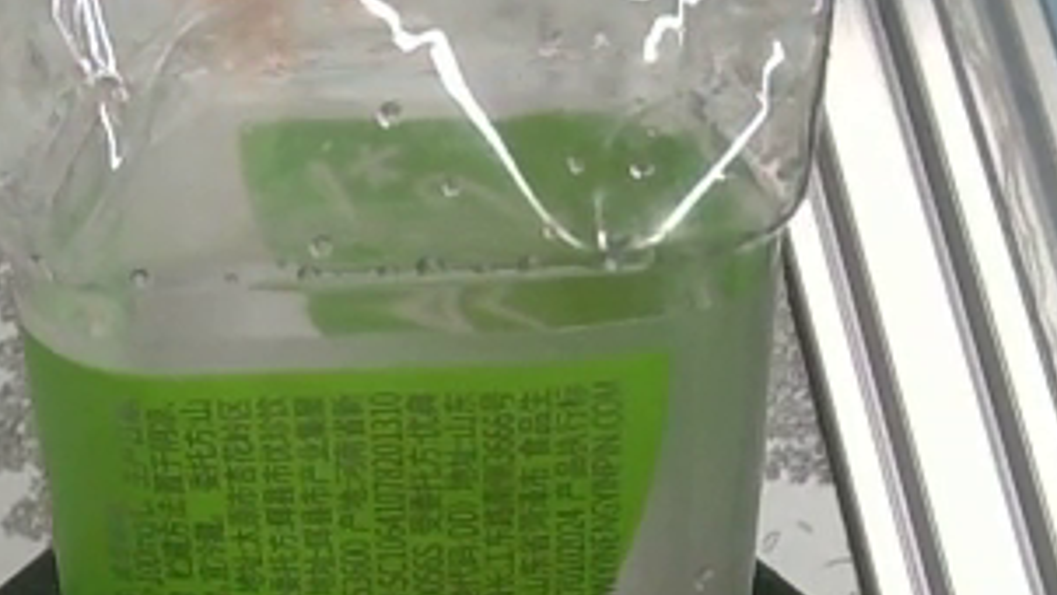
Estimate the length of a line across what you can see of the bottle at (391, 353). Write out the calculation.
Actual size ≈ 4.6 cm
Opposite edges: (29, 353), (768, 353)
Size in the image = 768 − 29 = 739 px
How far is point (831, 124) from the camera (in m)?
0.390
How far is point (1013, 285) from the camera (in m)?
0.376
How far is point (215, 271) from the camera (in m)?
0.078
